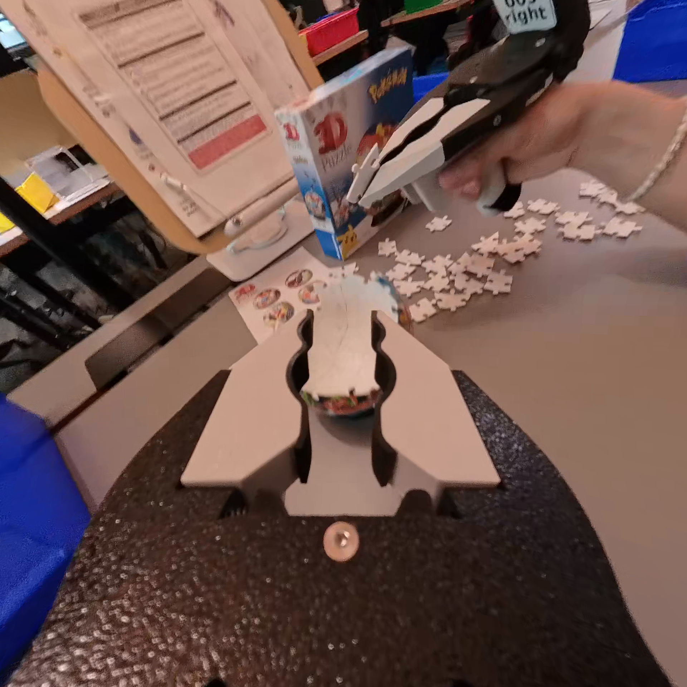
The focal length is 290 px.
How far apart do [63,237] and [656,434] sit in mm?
936

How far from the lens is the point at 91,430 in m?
0.368

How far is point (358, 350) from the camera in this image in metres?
0.231

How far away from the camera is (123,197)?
1.323m

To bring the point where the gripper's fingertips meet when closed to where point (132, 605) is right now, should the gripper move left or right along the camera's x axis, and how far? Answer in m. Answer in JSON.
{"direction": "left", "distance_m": 0.031}

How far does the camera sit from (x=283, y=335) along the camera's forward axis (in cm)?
11.4

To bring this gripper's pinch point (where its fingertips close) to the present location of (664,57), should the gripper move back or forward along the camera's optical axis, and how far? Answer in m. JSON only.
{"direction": "forward", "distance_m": 0.357}

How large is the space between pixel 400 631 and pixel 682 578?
247 mm

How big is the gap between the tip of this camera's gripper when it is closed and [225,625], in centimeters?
12.5

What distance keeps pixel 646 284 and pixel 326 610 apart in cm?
40.2

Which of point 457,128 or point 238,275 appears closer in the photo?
point 457,128

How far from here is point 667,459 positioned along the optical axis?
201mm

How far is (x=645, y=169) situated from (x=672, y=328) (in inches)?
5.40

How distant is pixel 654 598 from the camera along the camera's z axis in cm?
16.5

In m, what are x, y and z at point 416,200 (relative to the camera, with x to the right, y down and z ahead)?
(0.066, -0.130, 0.262)

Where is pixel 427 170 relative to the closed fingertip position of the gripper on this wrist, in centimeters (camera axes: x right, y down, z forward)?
(6.0, -10.9, 5.4)

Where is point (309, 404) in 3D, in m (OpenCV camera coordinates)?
(-0.026, 0.047, 0.222)

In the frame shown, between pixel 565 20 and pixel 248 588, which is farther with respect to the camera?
pixel 565 20

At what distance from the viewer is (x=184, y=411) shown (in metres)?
0.080

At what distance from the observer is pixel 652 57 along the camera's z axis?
519 mm

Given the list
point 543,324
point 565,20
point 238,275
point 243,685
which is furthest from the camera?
point 238,275

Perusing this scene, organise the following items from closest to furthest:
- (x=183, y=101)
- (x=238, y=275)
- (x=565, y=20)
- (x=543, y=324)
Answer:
1. (x=565, y=20)
2. (x=543, y=324)
3. (x=183, y=101)
4. (x=238, y=275)

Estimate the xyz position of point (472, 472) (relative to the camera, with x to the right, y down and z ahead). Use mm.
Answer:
(29, 29, 65)

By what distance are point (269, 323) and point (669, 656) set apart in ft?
1.380

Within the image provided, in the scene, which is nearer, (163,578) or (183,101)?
(163,578)

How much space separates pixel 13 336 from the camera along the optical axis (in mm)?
2181

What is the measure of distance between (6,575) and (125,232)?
228.7cm
